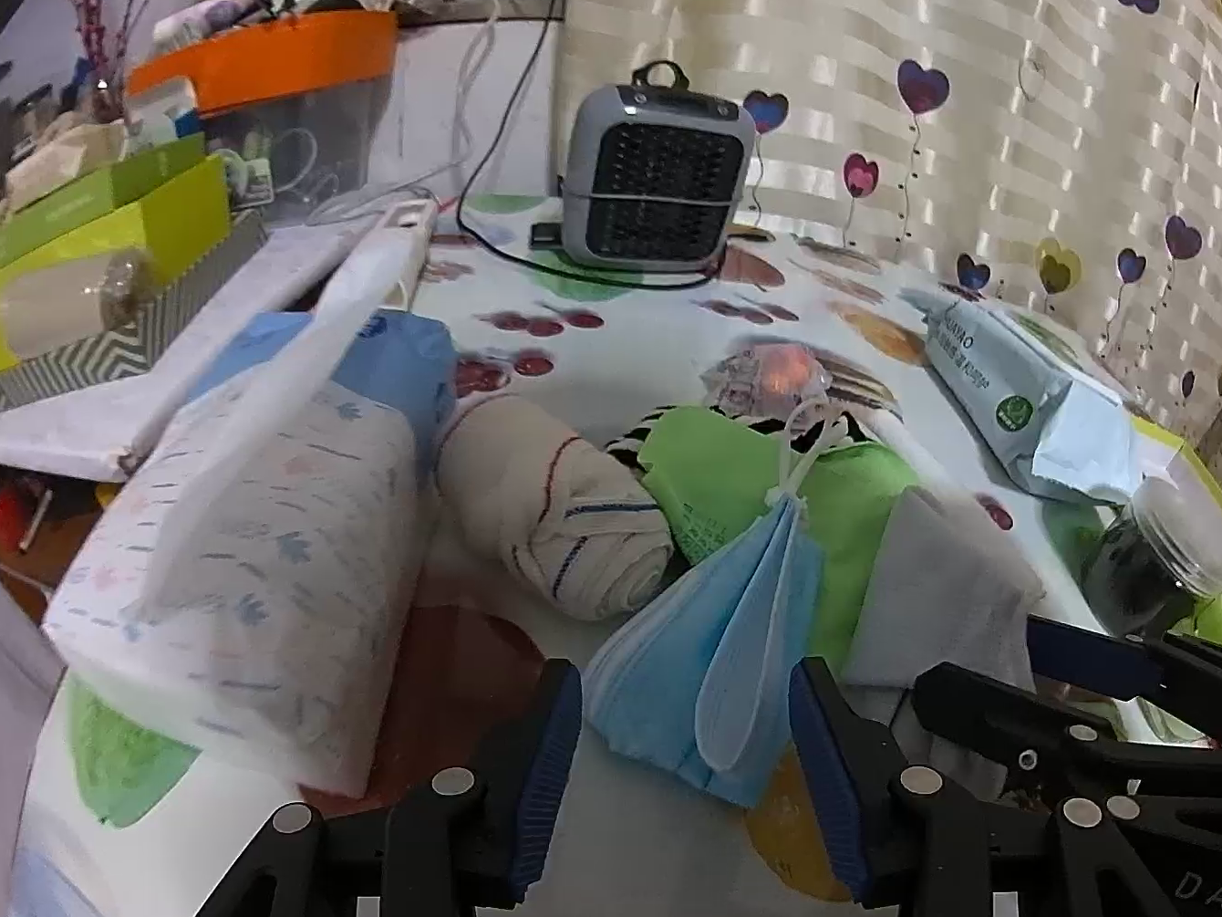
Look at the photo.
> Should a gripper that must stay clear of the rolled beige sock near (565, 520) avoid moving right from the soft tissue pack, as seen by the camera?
yes
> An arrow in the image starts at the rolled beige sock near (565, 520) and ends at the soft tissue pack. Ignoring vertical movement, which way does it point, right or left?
left
